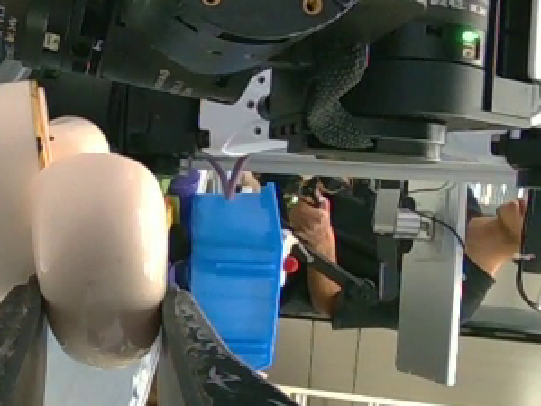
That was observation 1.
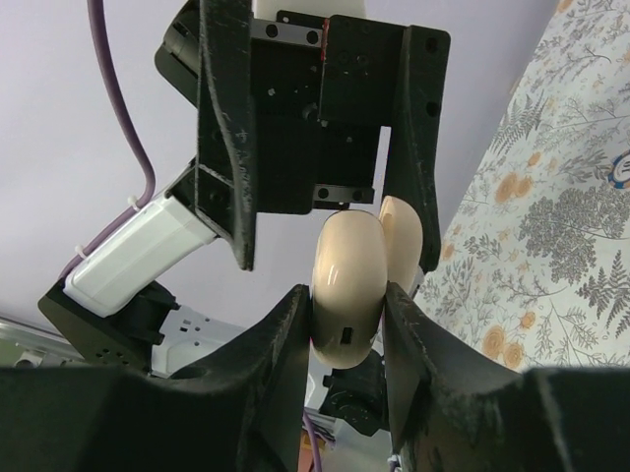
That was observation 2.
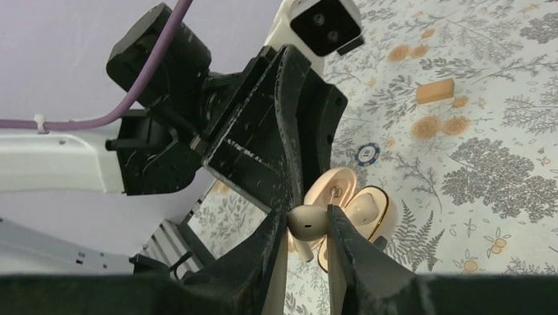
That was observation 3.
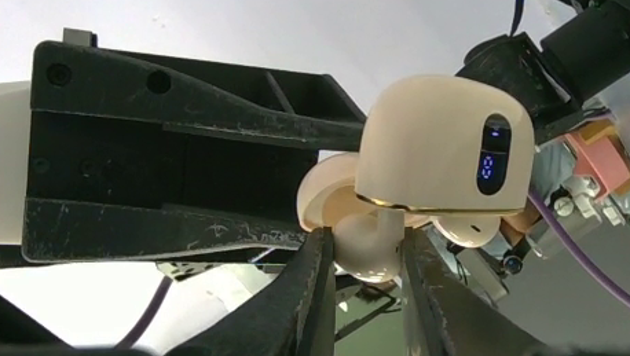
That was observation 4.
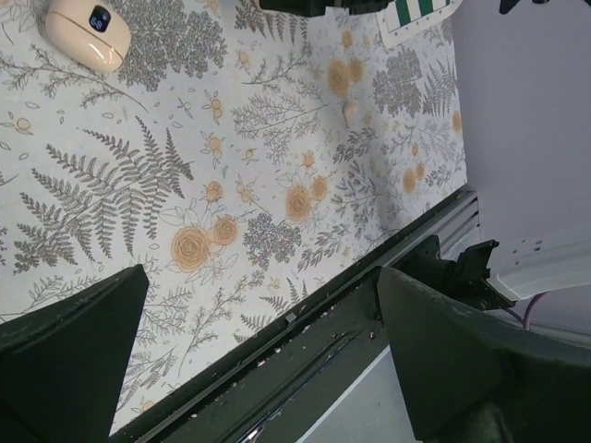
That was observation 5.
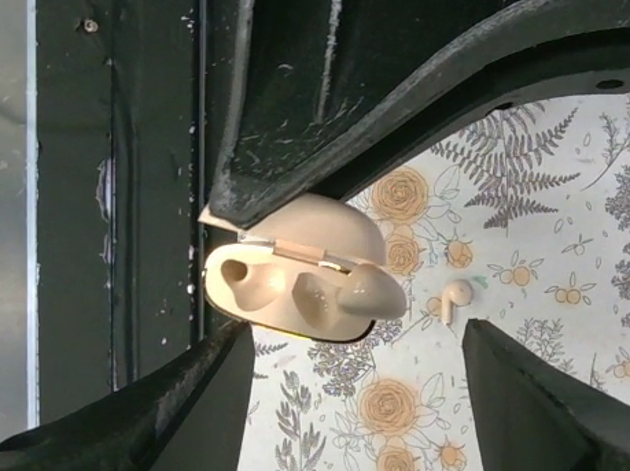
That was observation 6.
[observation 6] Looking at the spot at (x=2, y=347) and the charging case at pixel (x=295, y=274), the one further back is the spot at (x=2, y=347).
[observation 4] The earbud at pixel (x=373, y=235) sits 136 mm from the camera.
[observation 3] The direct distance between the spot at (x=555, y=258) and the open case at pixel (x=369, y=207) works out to 236 mm.
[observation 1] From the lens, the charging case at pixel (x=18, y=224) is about 127 mm away.
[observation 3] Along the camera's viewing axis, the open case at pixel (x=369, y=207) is 181 mm out.
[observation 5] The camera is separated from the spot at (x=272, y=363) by 429 mm.
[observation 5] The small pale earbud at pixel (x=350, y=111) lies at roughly 517 mm from the camera.
